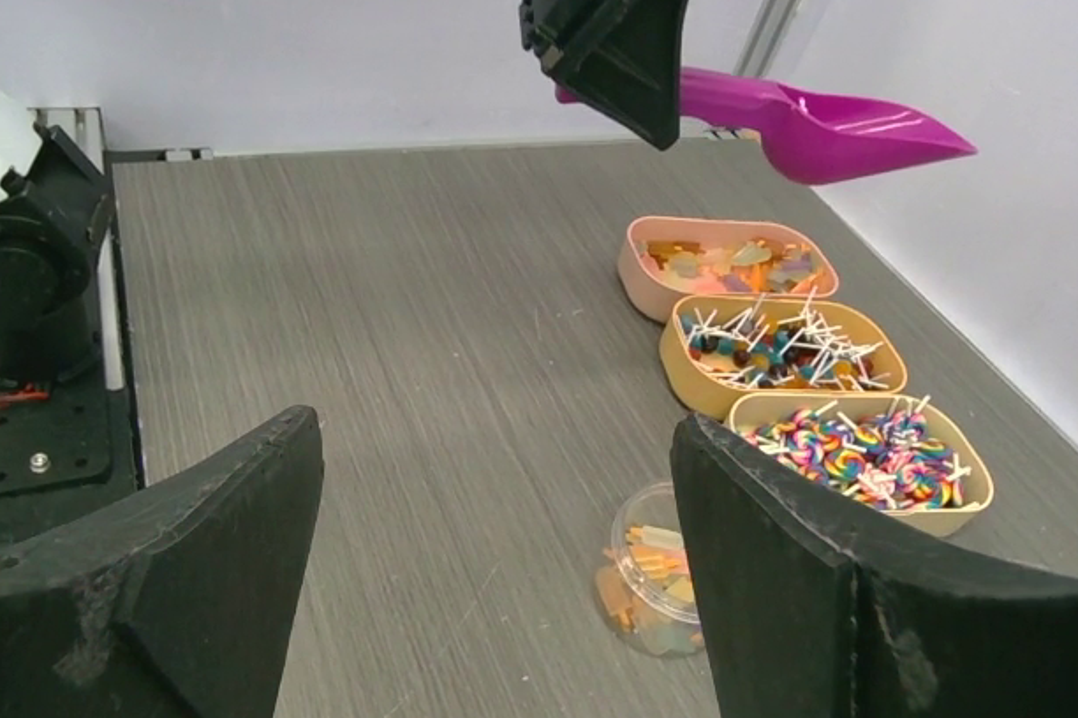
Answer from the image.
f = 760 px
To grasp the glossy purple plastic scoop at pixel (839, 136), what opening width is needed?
2 in
